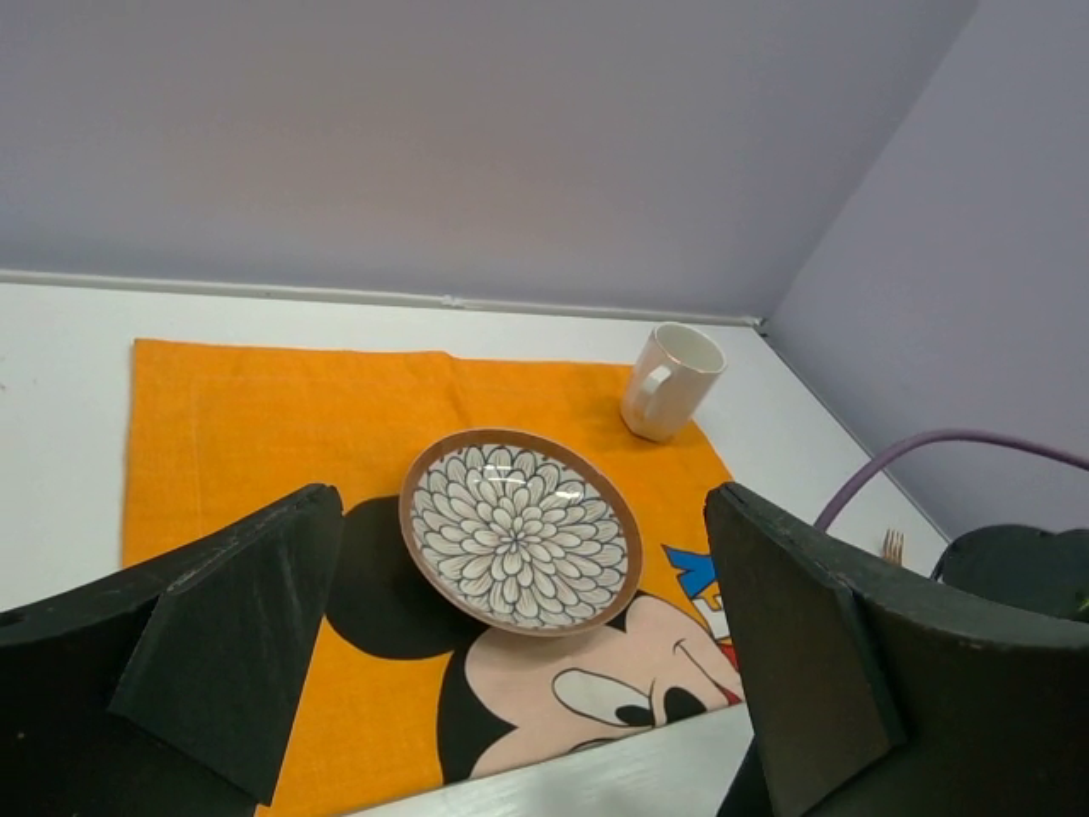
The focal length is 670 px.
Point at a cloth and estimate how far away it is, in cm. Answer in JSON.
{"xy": [405, 714], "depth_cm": 42.3}
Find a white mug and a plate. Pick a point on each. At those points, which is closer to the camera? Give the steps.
White mug: at (678, 366), depth ≈ 65.3 cm
Plate: at (519, 531), depth ≈ 56.0 cm
Comparison: 56.0 < 65.3
Closer to the camera: plate
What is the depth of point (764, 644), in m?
0.113
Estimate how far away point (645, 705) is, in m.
0.488
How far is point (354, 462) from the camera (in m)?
0.557
